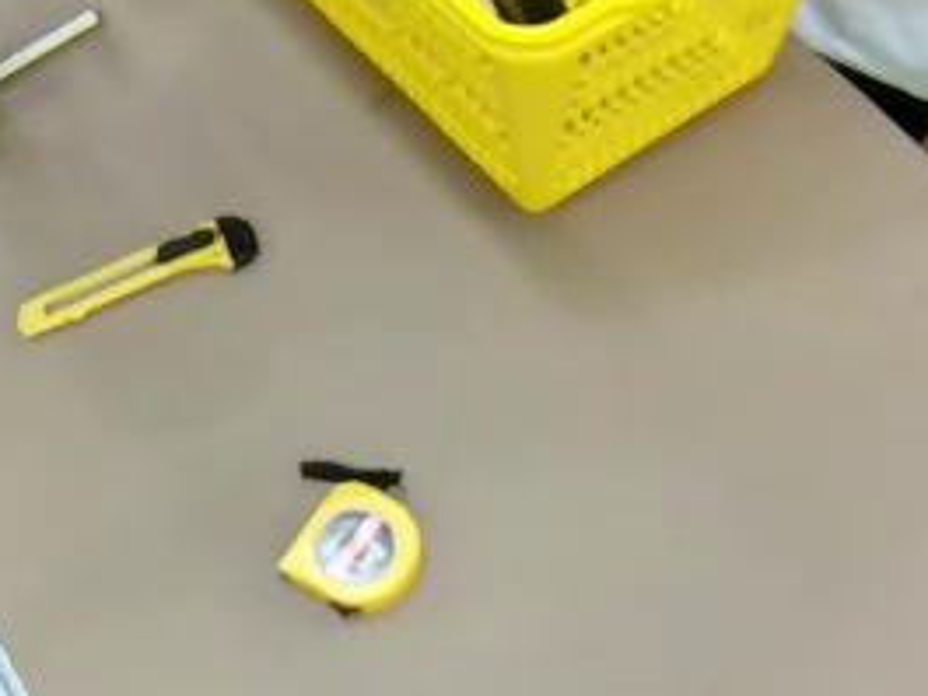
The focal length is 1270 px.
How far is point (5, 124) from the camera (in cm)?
78.0
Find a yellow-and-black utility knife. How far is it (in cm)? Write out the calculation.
Location: (222, 246)
Edges: (18, 329), (252, 234)
Apparent size = sqrt((252 - 18)**2 + (329 - 234)**2) = 253 px
Physical size ~ 14.4 cm
Depth = focal length * physical size / apparent size = 1270 * 14.4 / 253 = 72.3 cm
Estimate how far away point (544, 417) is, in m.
0.651
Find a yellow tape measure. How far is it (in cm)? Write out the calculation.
Location: (362, 554)
Edges: (304, 532), (421, 552)
Apparent size = sqrt((421 - 304)**2 + (552 - 532)**2) = 119 px
Physical size ~ 5.9 cm
Depth = focal length * physical size / apparent size = 1270 * 5.9 / 119 = 63.0 cm
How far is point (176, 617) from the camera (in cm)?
64.1
